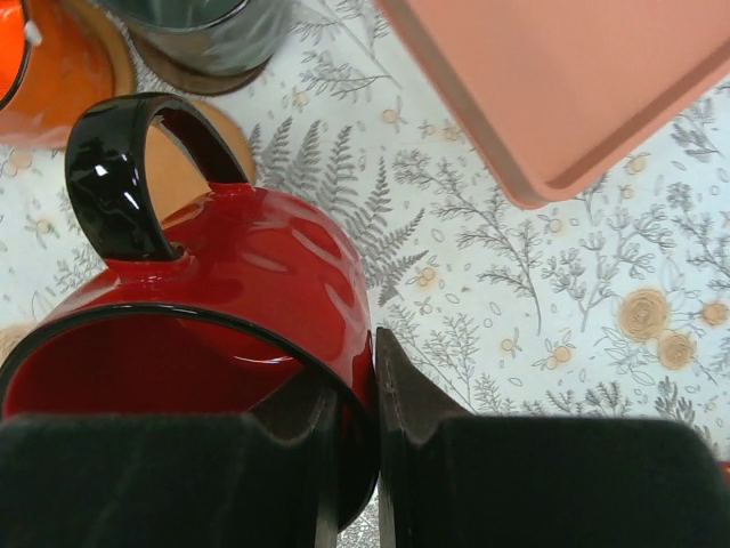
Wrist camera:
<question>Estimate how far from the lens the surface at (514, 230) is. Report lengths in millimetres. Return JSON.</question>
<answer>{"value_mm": 305}</answer>
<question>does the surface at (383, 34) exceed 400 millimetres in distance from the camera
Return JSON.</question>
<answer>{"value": false}</answer>
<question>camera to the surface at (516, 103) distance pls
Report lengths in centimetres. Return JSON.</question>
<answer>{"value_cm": 27.6}</answer>
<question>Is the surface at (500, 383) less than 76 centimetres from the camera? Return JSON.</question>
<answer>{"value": true}</answer>
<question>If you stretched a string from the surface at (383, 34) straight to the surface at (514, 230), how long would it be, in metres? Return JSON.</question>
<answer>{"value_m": 0.152}</answer>
